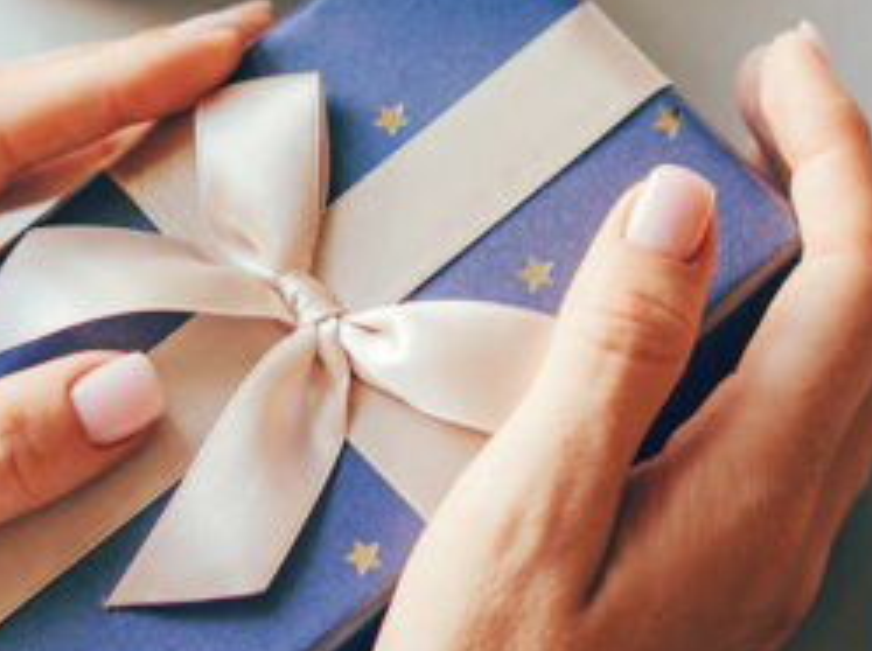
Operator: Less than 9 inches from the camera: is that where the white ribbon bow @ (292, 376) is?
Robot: No
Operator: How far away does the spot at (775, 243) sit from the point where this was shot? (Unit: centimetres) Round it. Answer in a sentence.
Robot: The estimated depth of the spot at (775, 243) from the camera is 45 centimetres.
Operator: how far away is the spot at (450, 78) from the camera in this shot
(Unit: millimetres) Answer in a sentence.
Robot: Seen from the camera, the spot at (450, 78) lies at a depth of 451 millimetres.
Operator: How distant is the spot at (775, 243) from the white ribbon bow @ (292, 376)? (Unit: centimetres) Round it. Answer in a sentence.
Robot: The real-world distance between the white ribbon bow @ (292, 376) and the spot at (775, 243) is approximately 8 centimetres.
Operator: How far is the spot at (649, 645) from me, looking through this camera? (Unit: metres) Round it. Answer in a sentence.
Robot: The spot at (649, 645) has a depth from the camera of 0.43 metres.
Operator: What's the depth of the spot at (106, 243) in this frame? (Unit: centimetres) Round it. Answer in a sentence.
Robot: The range from the camera to the spot at (106, 243) is 44 centimetres.
